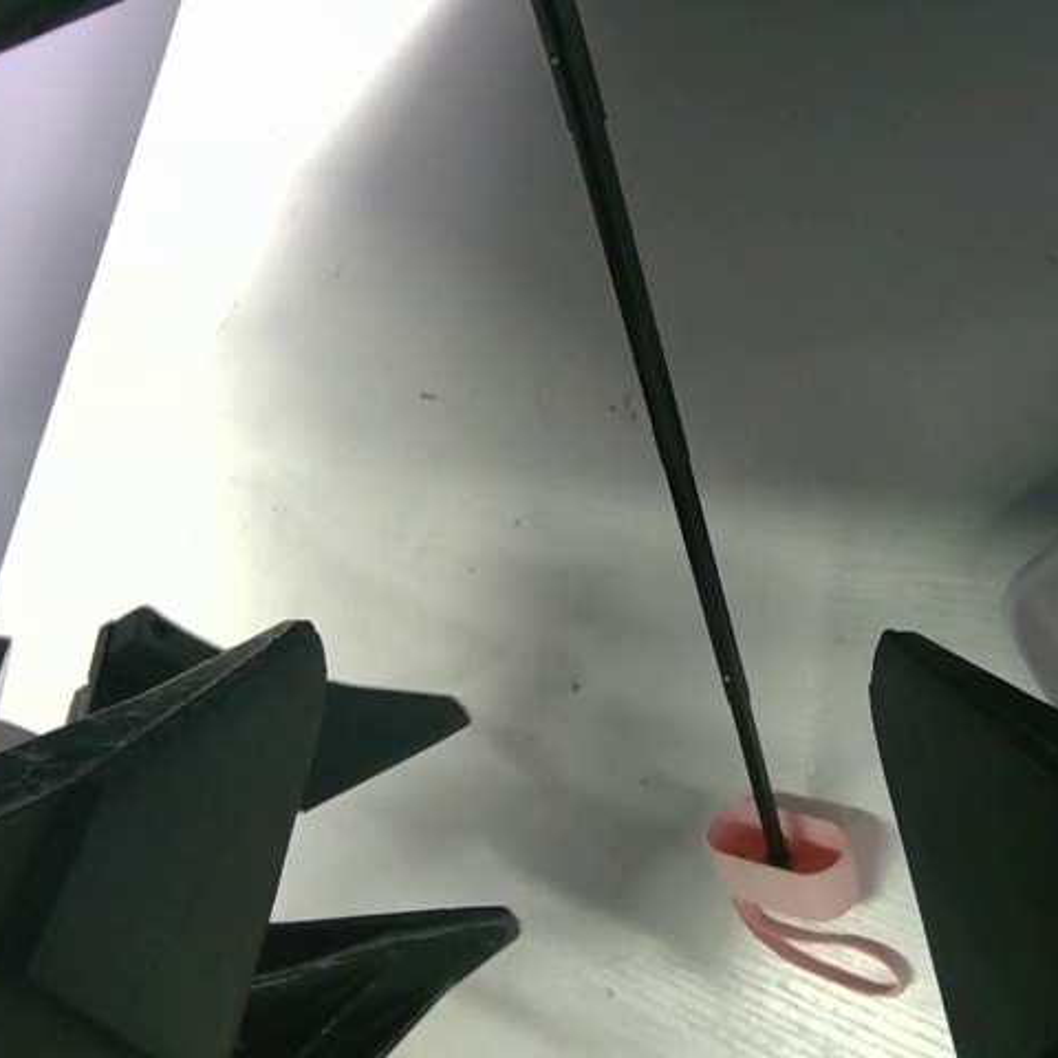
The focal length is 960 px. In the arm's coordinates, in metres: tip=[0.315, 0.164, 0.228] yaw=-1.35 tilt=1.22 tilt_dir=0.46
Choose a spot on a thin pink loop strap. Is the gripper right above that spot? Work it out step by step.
Thin pink loop strap: at (781, 935)
Going straight down, the gripper lands at: (948, 729)
Offset right in the image ≈ -0.065 m
Offset up in the image ≈ -0.071 m
Image right, in the arm's axes = (cos(yaw), sin(yaw)) = (cos(-1.35), sin(-1.35)) = (0.219, -0.976)
Image up, in the arm's axes = (-sin(yaw), cos(yaw)) = (0.976, 0.219)
Move = offset right * image right + offset up * image up = -0.065 * (0.219, -0.976) + (-0.071) * (0.976, 0.219) = (-0.084, 0.048) m
New position = tip + move = (0.315, 0.164) + (-0.084, 0.048) = (0.231, 0.212) m
Length of the move = sqrt((-0.084)^2 + 0.048^2) = 0.097 m
Lined up (within 0.02 m)? 0.097 >= 0.02, so no
